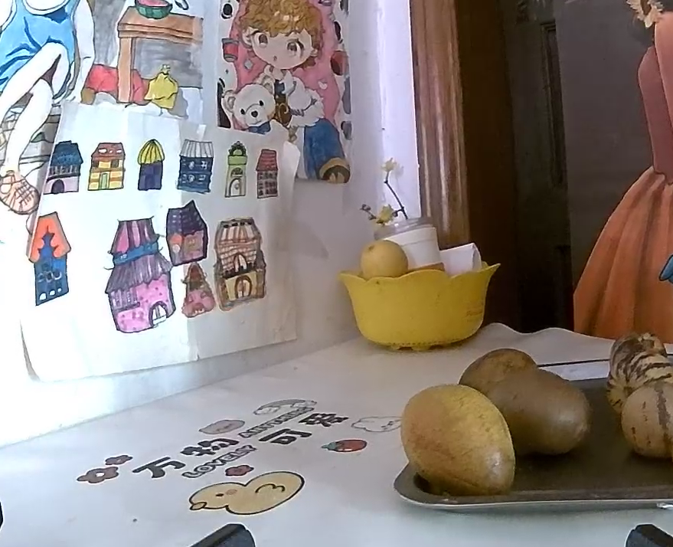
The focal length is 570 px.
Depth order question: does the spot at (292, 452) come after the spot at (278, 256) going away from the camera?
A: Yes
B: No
B: No
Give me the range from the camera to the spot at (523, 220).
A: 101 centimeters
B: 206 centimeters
A: 101 centimeters
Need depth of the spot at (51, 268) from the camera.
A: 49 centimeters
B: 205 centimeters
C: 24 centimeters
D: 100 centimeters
A: 49 centimeters
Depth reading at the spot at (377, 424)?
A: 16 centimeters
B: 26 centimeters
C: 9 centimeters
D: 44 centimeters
D: 44 centimeters
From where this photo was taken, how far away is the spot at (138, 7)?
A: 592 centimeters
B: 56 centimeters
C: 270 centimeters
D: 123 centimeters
B: 56 centimeters
